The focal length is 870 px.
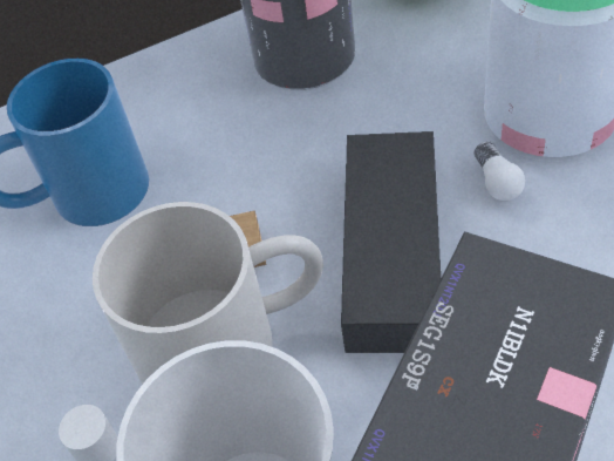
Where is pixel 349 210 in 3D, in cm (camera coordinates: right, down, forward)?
(2.4, -1.1, 50.4)

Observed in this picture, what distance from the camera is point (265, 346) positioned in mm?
389

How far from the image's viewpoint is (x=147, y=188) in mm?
571

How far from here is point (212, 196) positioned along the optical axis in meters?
0.562

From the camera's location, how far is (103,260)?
43.9 cm

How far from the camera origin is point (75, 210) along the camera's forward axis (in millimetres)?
546

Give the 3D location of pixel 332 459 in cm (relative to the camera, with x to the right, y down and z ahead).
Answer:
(1.3, 11.6, 44.5)

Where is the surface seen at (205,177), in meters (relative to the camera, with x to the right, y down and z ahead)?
(-0.067, -0.035, 0.573)

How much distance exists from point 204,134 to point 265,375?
0.243 metres

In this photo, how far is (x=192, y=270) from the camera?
49.7 cm

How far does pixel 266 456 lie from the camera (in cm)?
44.5

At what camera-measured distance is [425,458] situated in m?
0.248

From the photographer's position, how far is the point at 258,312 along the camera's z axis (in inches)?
17.71
